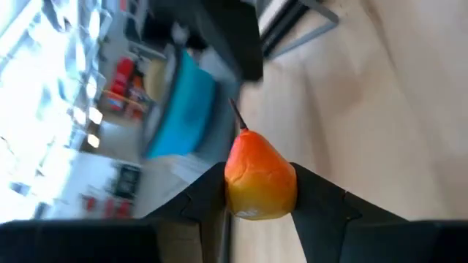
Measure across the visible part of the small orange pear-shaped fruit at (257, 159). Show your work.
Real size ≈ 2.1 cm
Opposite edges: (228, 159), (285, 159)
Size in pixels = 285 - 228 = 57 px
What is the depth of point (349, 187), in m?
0.292
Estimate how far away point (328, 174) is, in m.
0.327
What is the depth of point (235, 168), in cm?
8.4
